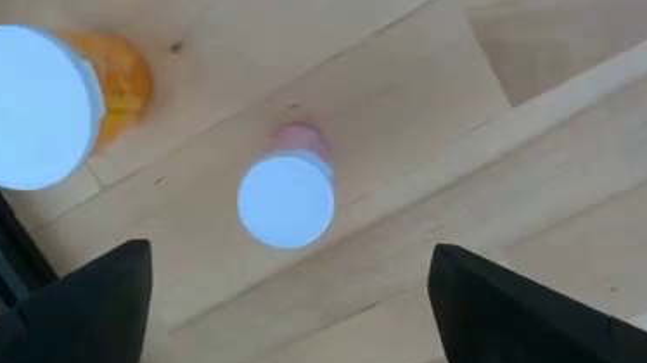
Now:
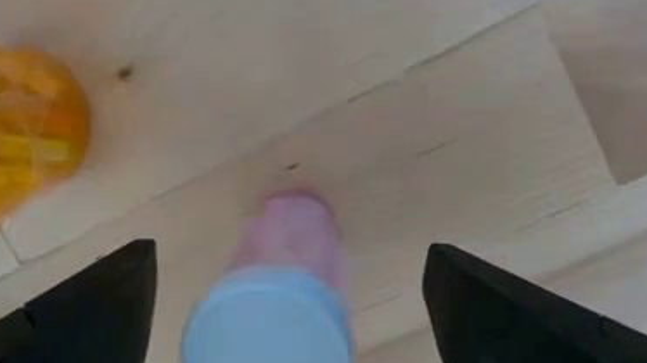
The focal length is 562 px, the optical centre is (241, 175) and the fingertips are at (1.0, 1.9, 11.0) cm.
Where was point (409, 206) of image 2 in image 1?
[374, 129]
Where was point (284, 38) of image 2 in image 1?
[285, 18]
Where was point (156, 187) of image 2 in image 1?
[201, 125]
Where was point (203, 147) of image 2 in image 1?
[232, 96]
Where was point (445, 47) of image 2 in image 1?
[393, 19]
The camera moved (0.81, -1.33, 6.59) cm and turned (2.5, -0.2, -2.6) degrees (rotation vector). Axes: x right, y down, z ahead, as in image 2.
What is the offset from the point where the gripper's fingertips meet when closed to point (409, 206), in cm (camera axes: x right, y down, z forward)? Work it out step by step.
Same point in image 1: (374, 129)
Lens distortion: small
Corrected for the turn = (374, 129) rotated by (-2.5, 0.2, 2.6) degrees = (377, 160)
Disparity in y = 160 - 206 = -46 px
Pixels from centre = 160 - 175 = -15 px
Depth = (focal length * move down - pixels from centre * move ahead) / disparity = (562 * (-1.33) - (-15) * 6.59) / (-46) = (-747.46 - (-98.85)) / (-46) = -648.61 / (-46) = 14.1 cm
Right of the camera = (x - centre x) * depth / focal length = (409 - 241) * 14.1 / 562 = 4.2 cm
Down from the camera = (y - centre y) * depth / focal length = (206 - 175) * 14.1 / 562 = 0.8 cm
From the fingertips = (right, down, depth) - fingertips = (4.2, 0.8, 14.1) - (1.0, 1.9, 11.0) = (3.2, -1.1, 3.1) cm
Between the fingers? no
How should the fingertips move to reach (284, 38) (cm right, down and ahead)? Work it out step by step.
Same point in image 1: (285, 18)
Lens distortion: small
Corrected for the turn = (285, 18) rotated by (-2.5, 0.2, 2.6) degrees = (293, 46)
Disparity in x = 293 - 284 = 9 px, too small to triangulate
Depth: about 13.5 cm
Right of the camera = (x - centre x) * depth / focal length = (284 - 241) * 13.5 / 562 = 1.0 cm
Down from the camera = (y - centre y) * depth / focal length = (38 - 175) * 13.5 / 562 = -3.3 cm
From the fingertips = (right, down, depth) - fingertips = (1.0, -3.3, 13.5) - (1.0, 1.9, 11.0) = (0.0, -5.2, 2.5) cm
Between the fingers? no
